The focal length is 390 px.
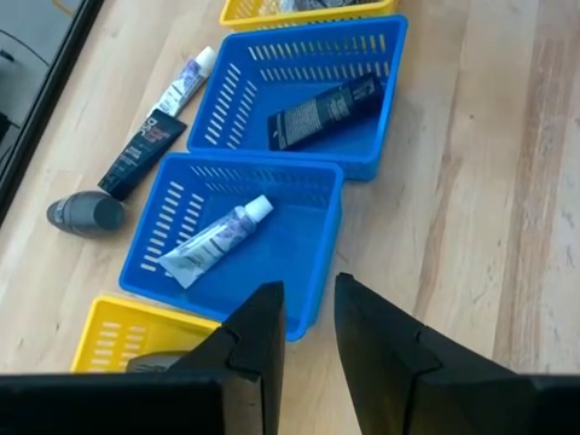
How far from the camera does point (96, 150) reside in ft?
1.448

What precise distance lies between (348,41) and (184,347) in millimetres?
267

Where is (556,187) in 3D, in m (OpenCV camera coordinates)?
(0.166, -0.018, 0.252)

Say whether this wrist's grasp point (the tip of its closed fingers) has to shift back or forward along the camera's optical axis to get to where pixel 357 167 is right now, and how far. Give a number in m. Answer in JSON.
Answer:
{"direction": "forward", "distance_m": 0.148}

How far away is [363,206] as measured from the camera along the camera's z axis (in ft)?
0.972

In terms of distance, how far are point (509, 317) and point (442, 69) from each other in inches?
7.46

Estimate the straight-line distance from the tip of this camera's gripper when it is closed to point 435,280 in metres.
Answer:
0.176

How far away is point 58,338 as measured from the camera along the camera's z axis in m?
0.365

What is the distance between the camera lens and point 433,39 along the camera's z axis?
1.059 feet

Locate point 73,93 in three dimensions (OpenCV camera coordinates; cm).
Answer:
(-28.7, -16.4, 50.0)

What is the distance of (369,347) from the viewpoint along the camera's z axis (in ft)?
0.254

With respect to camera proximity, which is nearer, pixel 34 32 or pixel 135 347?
pixel 135 347

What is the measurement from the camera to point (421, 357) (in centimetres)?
6.4

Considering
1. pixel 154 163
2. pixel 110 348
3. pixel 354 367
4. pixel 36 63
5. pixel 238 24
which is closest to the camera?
pixel 354 367

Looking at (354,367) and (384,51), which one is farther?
(384,51)

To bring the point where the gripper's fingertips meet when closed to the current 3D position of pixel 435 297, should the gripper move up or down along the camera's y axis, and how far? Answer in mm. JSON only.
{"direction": "down", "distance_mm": 32}

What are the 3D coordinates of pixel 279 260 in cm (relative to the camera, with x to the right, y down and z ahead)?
(-0.8, 3.3, 30.3)

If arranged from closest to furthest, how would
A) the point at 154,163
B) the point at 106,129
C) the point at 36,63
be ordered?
the point at 154,163, the point at 106,129, the point at 36,63

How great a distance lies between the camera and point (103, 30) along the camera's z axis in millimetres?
523

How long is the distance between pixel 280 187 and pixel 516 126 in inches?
6.61

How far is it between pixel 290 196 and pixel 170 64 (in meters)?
0.252

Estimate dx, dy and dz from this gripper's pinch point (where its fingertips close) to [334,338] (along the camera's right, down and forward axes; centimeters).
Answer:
(2.6, 6.4, 16.1)

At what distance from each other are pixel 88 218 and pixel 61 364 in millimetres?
142

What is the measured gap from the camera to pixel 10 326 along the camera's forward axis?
15.63 inches

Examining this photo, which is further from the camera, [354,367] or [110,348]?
[110,348]

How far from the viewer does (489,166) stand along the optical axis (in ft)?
0.891

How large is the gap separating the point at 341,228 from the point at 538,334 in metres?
0.137
